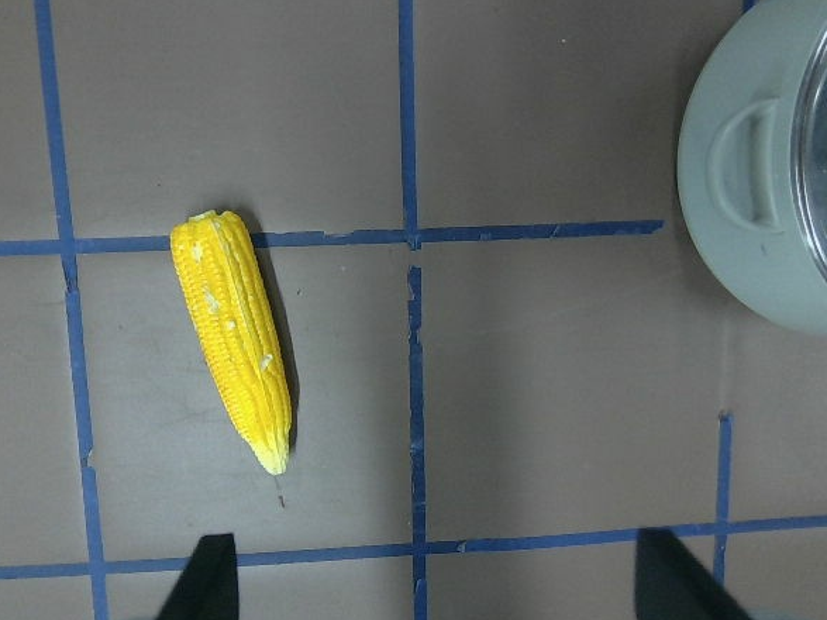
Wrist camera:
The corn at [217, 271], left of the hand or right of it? left
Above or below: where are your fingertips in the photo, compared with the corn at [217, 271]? below
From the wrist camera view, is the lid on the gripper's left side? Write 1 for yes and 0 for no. 0
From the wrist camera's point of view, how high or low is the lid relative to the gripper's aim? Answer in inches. 5.2 up
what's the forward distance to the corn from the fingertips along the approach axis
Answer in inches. 10.2
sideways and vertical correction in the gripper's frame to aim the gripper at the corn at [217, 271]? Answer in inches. 4.5 left, 2.2 up
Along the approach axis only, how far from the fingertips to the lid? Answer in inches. 7.6
